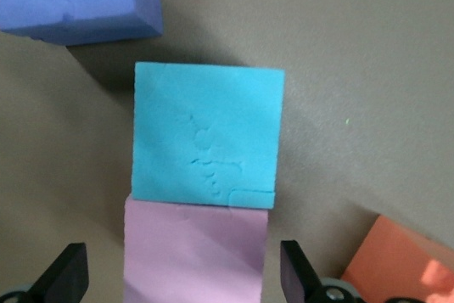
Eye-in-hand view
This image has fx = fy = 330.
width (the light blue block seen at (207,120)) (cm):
6.0
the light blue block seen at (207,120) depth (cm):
13.6
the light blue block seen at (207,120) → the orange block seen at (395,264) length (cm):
12.1
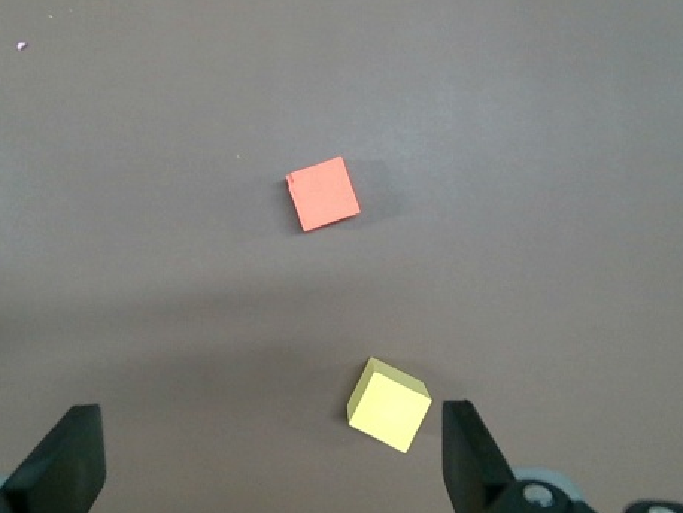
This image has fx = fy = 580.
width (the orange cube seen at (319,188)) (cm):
5.8
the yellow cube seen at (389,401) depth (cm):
56.6
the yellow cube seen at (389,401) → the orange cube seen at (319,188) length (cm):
22.1
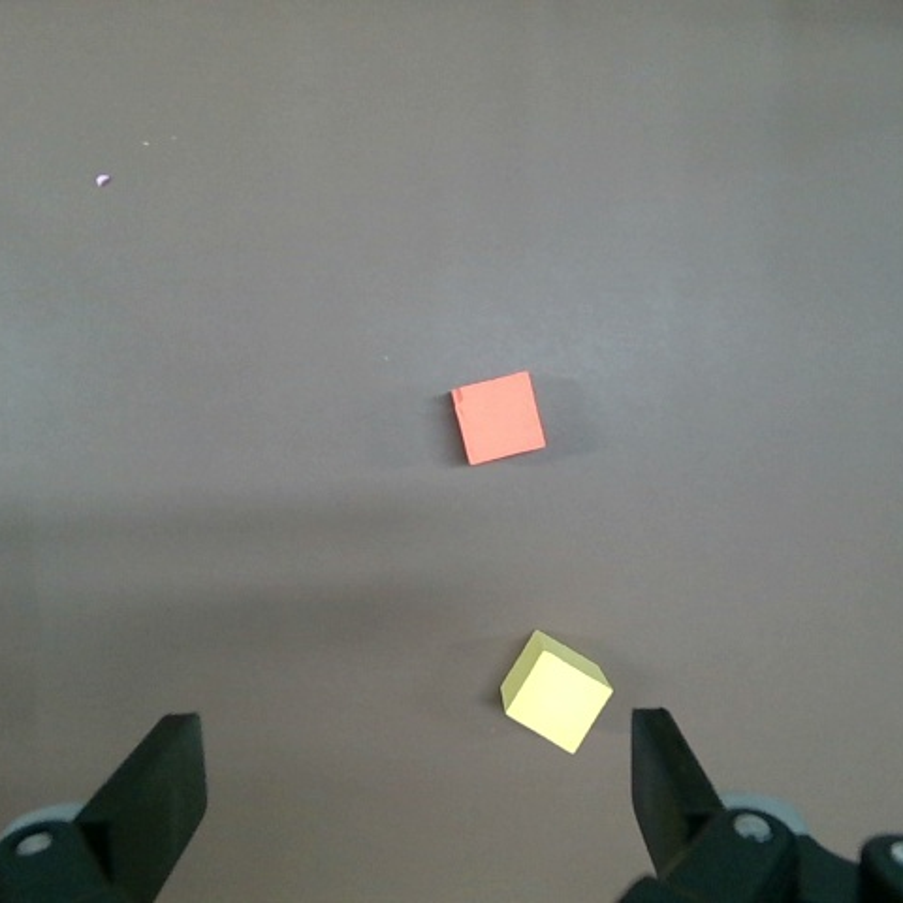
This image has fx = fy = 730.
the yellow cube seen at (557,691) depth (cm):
56.3
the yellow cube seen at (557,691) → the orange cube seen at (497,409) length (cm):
22.3
